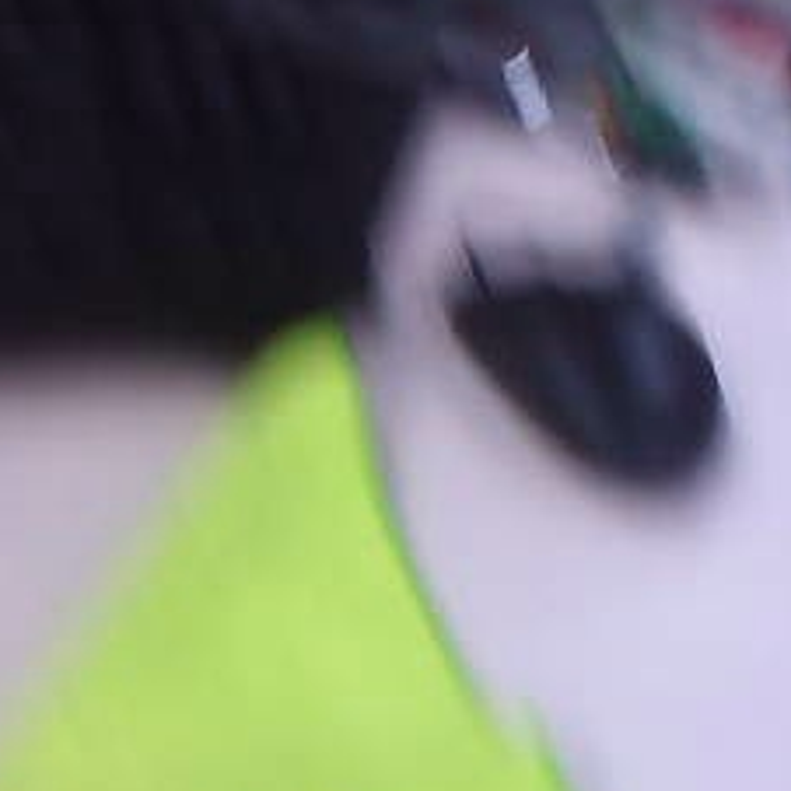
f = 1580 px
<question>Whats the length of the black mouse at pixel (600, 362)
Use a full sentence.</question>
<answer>Based on the photo, the length of the black mouse at pixel (600, 362) is estimated at 8.1 centimeters.</answer>
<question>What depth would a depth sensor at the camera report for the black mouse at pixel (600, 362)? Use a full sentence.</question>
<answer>Relative to the camera, the black mouse at pixel (600, 362) sits at a depth of 46.0 centimeters.</answer>
